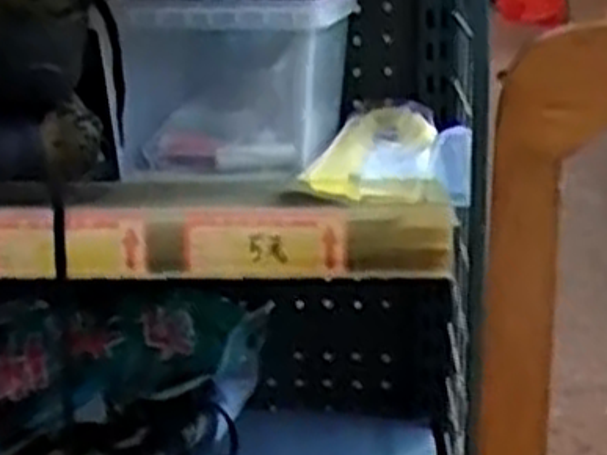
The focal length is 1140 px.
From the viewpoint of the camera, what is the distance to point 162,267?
0.67 m

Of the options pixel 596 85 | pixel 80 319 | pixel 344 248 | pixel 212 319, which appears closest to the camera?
pixel 596 85

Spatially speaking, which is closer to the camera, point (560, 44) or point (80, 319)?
point (560, 44)

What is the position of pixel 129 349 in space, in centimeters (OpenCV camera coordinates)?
(-13.1, 9.1, 84.7)

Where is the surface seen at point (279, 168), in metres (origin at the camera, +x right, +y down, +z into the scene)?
(-0.016, -0.040, 0.770)

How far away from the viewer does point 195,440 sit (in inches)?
33.63

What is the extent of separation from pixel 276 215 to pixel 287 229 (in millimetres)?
18

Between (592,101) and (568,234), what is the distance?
2462mm

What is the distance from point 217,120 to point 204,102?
0.055ft

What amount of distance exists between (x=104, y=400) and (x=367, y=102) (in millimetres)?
314

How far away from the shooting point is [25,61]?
69.7cm

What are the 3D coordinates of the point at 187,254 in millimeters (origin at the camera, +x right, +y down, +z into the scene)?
(-68, 16, 661)

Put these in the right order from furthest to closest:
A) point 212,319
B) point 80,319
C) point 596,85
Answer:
point 212,319
point 80,319
point 596,85

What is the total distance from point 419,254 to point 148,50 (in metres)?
0.24

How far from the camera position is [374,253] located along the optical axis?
26.72 inches

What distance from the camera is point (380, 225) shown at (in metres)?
0.68

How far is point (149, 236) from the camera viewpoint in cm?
67.1

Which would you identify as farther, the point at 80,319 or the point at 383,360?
the point at 383,360

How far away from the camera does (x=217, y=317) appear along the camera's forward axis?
3.124ft

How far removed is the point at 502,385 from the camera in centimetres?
44.6

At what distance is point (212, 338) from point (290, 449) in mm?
115

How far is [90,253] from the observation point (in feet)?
2.23

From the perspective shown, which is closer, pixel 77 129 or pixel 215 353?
pixel 77 129
